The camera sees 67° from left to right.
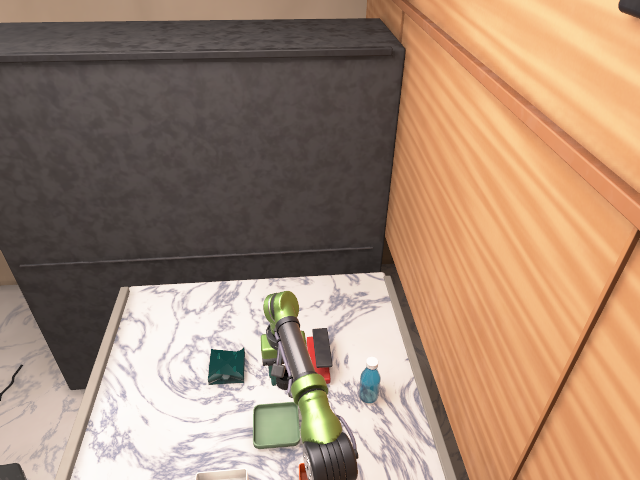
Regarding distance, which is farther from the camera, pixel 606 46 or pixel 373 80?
pixel 373 80

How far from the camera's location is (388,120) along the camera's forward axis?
5.464 ft

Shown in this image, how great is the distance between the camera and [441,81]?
123.1 centimetres

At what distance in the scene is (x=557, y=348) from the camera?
768mm

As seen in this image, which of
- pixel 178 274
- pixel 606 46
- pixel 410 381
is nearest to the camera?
pixel 606 46

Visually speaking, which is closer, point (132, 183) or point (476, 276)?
point (476, 276)

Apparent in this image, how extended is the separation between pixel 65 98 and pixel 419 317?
1321 mm

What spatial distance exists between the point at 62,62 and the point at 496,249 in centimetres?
135.2

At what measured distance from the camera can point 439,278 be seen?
1.32m

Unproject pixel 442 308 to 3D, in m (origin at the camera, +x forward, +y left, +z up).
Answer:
(1.313, -0.335, -0.187)

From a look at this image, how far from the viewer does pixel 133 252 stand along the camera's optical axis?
189.6 cm

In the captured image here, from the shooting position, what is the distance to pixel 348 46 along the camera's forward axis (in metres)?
1.53

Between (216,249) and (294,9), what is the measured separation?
1.16 metres

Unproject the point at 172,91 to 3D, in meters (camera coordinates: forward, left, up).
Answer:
(1.534, 0.472, 0.475)

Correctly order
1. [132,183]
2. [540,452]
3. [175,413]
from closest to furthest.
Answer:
[540,452], [175,413], [132,183]

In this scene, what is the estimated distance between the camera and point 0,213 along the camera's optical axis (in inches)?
68.31

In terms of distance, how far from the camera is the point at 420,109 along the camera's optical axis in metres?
1.42

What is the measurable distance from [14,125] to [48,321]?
90.9cm

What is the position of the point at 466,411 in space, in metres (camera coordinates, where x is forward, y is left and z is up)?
(1.174, -0.359, -0.420)

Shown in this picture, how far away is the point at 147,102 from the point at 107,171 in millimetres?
306

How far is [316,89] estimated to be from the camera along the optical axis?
157.5 cm

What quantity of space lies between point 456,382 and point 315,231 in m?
0.88

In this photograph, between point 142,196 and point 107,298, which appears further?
point 107,298
